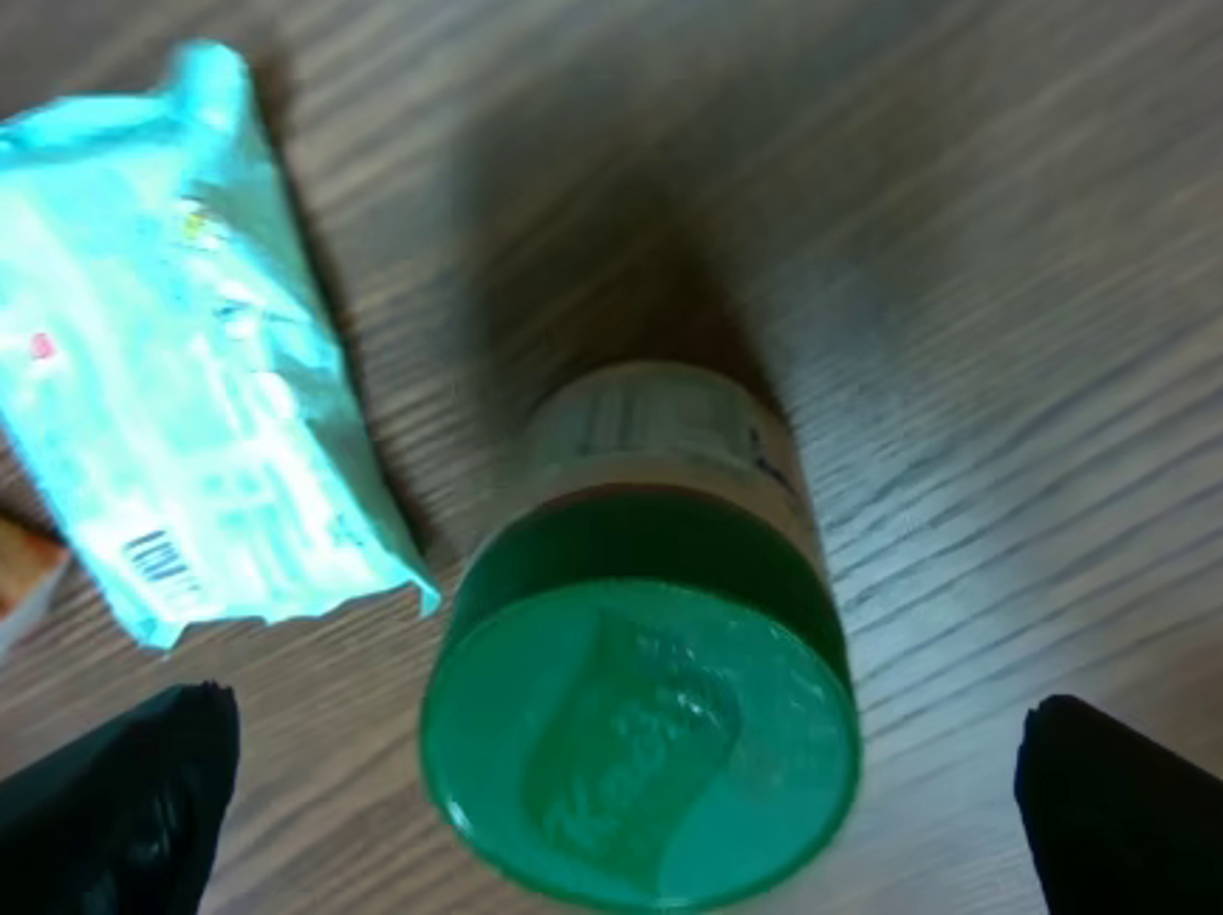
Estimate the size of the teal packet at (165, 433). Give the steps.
True size ≈ 11.2 cm
Endpoints: (48, 108), (231, 615)
Size in the image = √((231 − 48)² + (615 − 108)²) = 539 px
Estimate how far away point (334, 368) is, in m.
0.19
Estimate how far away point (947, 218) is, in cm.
18.2
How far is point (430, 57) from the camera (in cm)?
17.6
